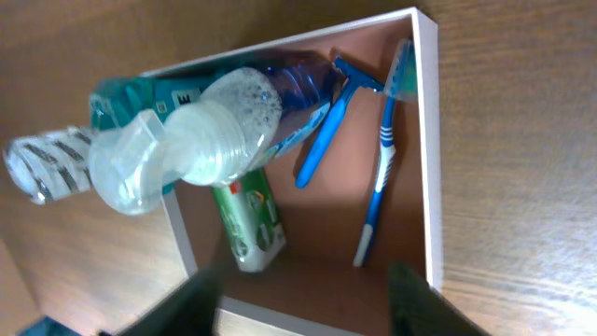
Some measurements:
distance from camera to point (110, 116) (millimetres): 157
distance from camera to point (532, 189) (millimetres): 197
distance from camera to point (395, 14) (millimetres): 126
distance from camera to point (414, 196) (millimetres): 235
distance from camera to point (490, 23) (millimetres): 180
